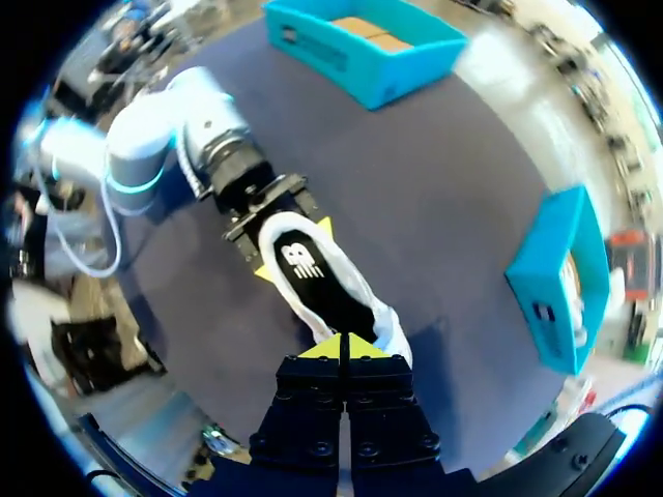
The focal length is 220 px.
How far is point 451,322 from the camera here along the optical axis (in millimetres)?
339

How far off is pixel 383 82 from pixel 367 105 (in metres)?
0.069

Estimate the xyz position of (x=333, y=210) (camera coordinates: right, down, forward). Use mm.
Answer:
(-20, -67, 330)

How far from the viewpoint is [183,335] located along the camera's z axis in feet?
0.963

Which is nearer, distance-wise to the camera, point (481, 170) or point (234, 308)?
point (234, 308)

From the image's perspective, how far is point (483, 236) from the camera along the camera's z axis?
0.353 meters

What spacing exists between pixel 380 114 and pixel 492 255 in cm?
34.3

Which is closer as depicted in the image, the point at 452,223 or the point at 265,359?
the point at 265,359

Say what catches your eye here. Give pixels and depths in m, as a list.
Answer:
- black insole [303,264]: 0.278 m

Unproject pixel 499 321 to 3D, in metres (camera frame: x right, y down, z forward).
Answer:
(0.313, 0.136, 0.349)

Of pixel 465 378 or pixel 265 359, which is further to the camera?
pixel 465 378

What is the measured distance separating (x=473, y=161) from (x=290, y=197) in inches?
14.33

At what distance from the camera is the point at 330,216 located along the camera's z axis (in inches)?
12.97

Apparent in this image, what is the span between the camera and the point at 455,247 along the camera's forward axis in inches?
13.62

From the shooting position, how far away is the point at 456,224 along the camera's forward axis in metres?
0.349

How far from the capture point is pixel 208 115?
0.199 metres

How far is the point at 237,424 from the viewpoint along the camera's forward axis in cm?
29.1

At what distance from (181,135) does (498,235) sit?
559mm
